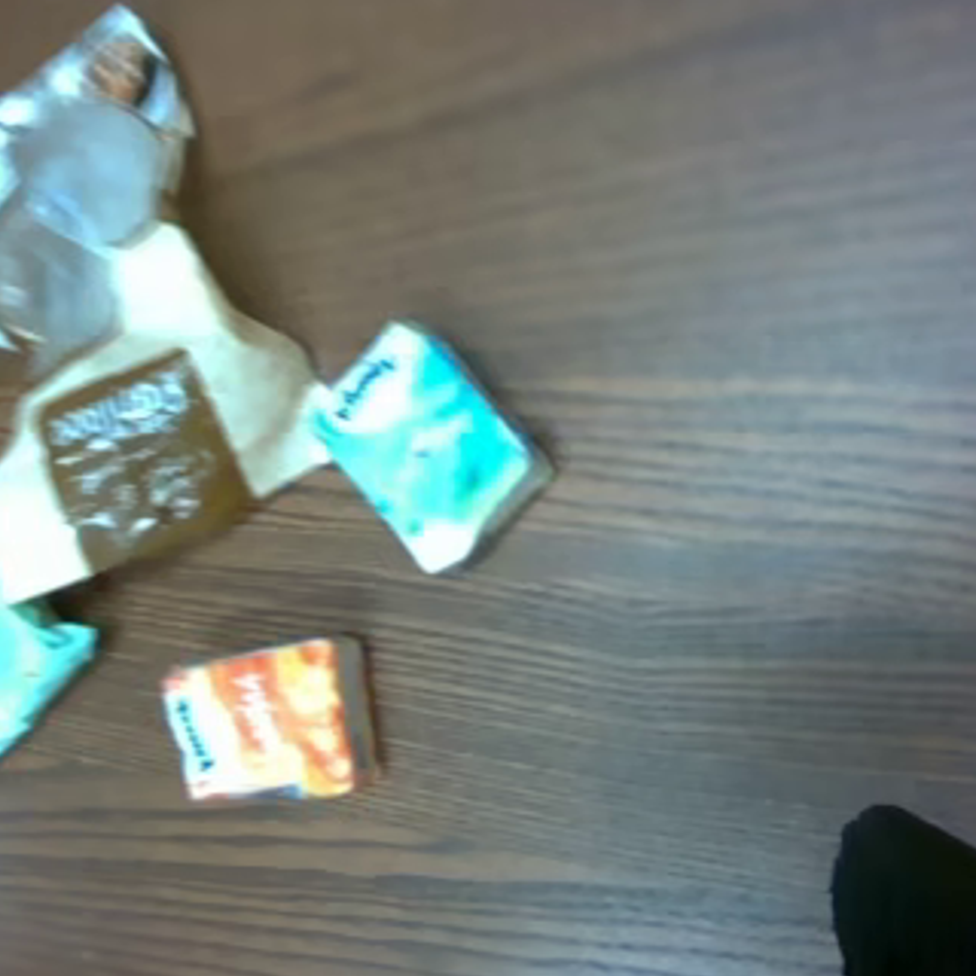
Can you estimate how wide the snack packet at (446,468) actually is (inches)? 2.1 in
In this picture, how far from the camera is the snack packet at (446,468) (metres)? 0.324 m
